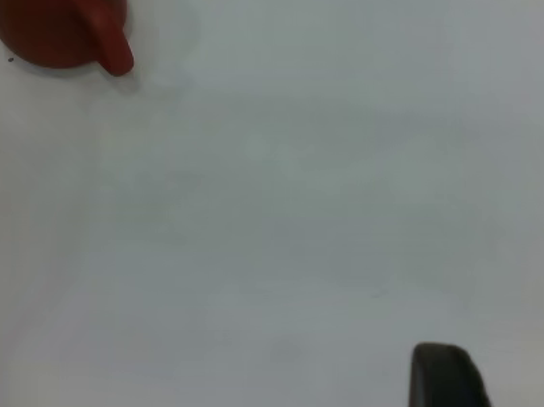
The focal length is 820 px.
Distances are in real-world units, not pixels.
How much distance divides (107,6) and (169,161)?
115 mm

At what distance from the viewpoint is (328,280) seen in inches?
20.10

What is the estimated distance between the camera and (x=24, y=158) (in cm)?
55.2

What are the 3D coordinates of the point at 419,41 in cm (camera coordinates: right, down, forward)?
(10.7, -11.9, 59.7)

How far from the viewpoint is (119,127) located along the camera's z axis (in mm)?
564

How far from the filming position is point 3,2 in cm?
52.1

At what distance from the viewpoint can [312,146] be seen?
556 millimetres

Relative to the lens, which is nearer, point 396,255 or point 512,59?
point 396,255

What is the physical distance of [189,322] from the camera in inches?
19.61

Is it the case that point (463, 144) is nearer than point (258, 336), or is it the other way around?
point (258, 336)

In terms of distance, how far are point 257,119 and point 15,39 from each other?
0.173 meters

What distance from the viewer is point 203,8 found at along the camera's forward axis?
2.009 feet

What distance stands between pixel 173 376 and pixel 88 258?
0.095 m

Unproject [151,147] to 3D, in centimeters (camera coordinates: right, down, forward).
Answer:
(-8.2, -3.8, 55.6)

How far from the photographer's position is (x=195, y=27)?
23.78 inches

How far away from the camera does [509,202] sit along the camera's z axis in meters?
0.536

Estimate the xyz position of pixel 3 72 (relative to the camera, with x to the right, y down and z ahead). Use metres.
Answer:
(-0.193, -0.095, 0.586)

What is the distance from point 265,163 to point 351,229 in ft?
0.243

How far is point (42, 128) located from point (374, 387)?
11.08 inches

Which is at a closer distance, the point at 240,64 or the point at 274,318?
the point at 274,318

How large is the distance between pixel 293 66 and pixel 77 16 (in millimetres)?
155
